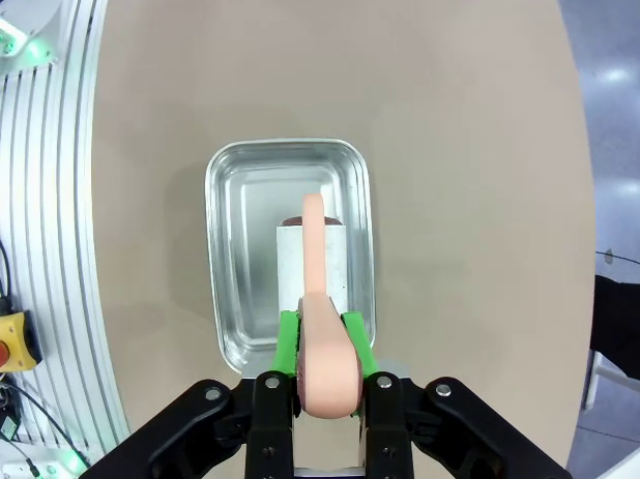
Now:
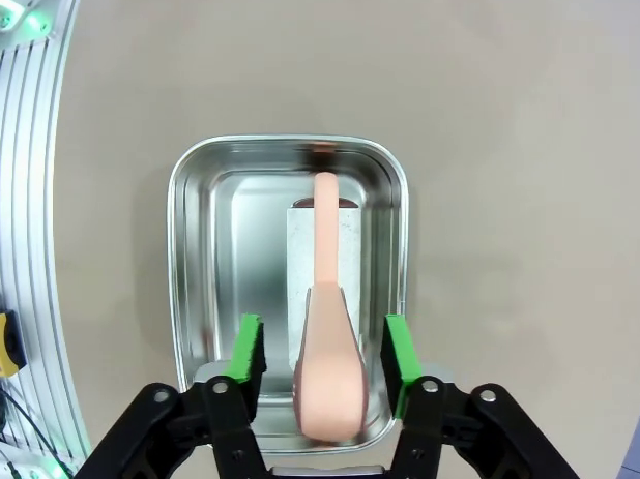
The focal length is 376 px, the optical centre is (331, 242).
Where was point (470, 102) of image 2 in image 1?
[410, 108]
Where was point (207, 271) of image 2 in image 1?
[224, 243]
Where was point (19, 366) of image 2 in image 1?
[36, 361]
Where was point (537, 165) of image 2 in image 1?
[465, 150]
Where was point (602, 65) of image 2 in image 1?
[519, 69]
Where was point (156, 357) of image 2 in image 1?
[184, 316]
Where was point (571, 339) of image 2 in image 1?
[508, 285]
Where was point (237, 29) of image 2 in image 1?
[235, 62]
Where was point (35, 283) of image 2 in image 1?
[51, 283]
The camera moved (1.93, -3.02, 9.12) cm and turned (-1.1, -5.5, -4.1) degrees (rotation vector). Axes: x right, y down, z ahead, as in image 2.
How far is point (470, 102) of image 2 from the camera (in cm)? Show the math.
Same point in image 1: (410, 108)
Lens distortion: too large to triangulate
Depth: about 25.3 cm
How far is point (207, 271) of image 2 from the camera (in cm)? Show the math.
Same point in image 1: (224, 243)
Lens distortion: small
Without the rotation = (224, 243) rotated by (1.1, 5.5, 4.1) degrees = (262, 230)
Disparity in x = 262 - 207 = 55 px
Pixels from centre = 262 - 331 = -69 px
Depth = (focal length * move right - pixels from centre * move ahead) / disparity = (376 * 1.93 - (-69) * 9.12) / 55 = (725.68 - (-629.28)) / 55 = 1354.96 / 55 = 24.6 cm
